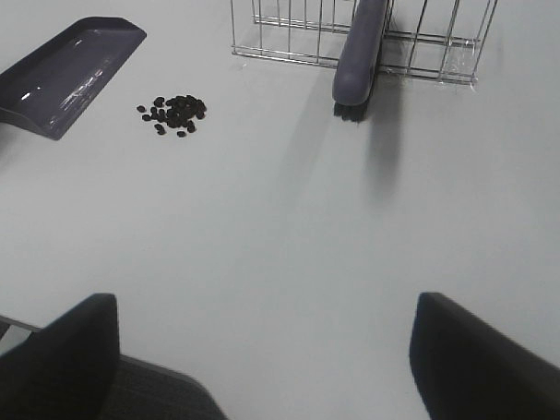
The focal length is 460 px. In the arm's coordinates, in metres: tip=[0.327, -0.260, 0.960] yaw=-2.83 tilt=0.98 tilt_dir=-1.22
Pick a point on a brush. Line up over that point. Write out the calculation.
Brush: at (362, 55)
Where the gripper would land: below the picture
Gap right in the picture ~ 0.072 m
Gap up in the picture ~ 0.252 m
Picture right, in the arm's axes = (cos(yaw), sin(yaw)) = (cos(-2.83), sin(-2.83)) = (-0.952, -0.307)
Picture up, in the arm's axes = (-sin(yaw), cos(yaw)) = (0.307, -0.952)
Move = gap right * picture right + gap up * picture up = 0.072 * (-0.952, -0.307) + 0.252 * (0.307, -0.952) = (0.009, -0.262) m
New position = tip + move = (0.327, -0.260) + (0.009, -0.262) = (0.336, -0.522) m
Distance to move = sqrt(0.009**2 + (-0.262)**2) = 0.262 m
Already lined up (within 0.02 m)? 0.262 >= 0.02, so no
